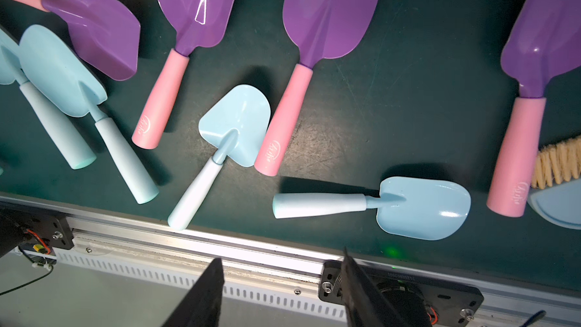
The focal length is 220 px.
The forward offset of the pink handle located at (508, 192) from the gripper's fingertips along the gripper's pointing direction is 0.100 m.
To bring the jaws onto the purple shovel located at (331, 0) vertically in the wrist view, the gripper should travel 0.110 m up.
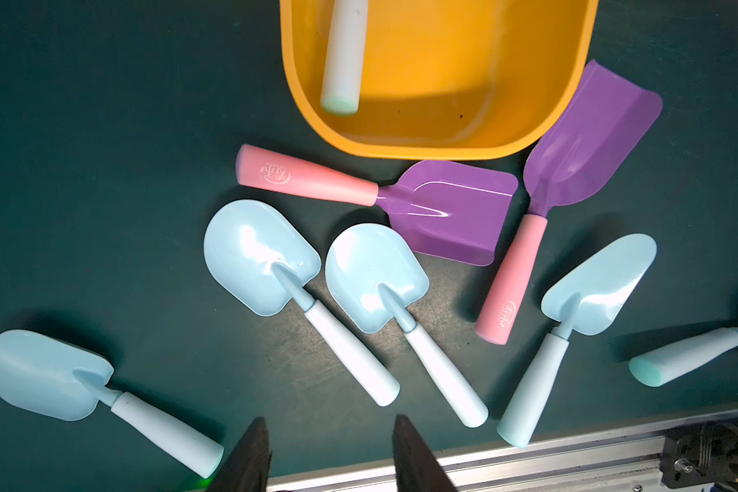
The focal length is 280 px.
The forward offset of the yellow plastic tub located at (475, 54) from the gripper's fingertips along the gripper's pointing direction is 0.183 m.
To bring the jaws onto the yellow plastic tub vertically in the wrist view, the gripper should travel 0.114 m up.
